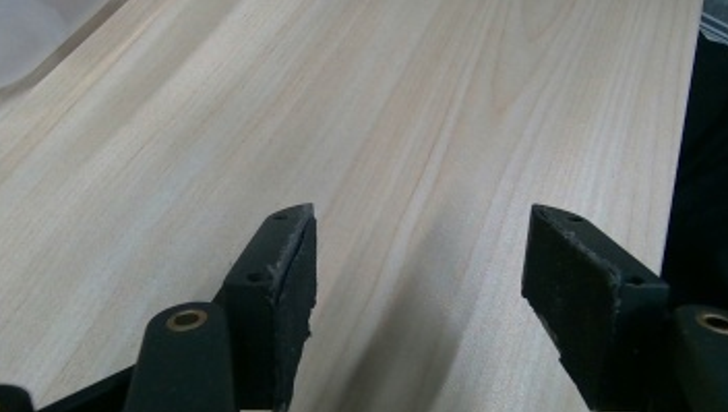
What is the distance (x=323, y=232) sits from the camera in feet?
0.441

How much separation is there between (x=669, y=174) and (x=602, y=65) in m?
0.051

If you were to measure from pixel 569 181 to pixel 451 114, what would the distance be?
4.7 centimetres

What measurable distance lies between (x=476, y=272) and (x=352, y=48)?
0.294 feet

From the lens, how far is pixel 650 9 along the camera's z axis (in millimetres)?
192

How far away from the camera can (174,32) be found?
155 millimetres

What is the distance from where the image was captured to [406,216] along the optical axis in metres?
0.140

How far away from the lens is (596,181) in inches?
6.04

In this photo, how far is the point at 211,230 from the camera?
0.428 feet

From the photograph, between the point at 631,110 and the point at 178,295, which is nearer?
the point at 178,295

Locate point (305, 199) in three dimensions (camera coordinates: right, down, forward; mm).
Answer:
(-18, -2, 138)

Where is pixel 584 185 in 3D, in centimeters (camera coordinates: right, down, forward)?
(7.6, -0.7, 15.2)

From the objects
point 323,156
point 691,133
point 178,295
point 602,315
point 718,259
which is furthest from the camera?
point 691,133

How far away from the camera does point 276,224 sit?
0.284ft

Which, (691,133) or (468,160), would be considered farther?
(691,133)

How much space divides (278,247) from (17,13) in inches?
4.06

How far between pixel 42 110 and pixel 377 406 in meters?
0.130

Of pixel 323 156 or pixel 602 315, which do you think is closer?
pixel 602 315

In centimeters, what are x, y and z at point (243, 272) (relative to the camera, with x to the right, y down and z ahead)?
(-1.9, 1.0, 7.1)

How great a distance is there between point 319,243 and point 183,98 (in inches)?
2.55

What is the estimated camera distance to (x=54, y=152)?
5.26 inches

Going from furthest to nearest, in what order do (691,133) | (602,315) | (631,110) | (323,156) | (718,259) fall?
1. (691,133)
2. (718,259)
3. (631,110)
4. (323,156)
5. (602,315)

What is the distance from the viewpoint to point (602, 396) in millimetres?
69
